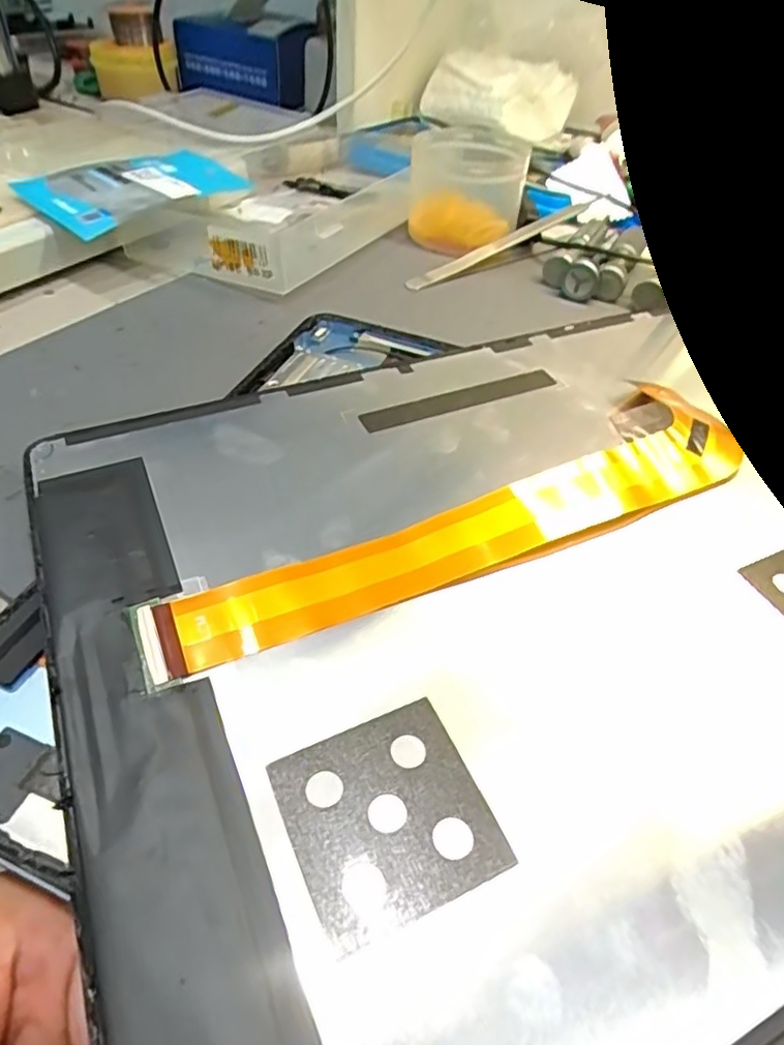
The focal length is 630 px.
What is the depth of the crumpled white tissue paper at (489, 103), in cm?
47.0
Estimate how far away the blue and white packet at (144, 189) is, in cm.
33.3
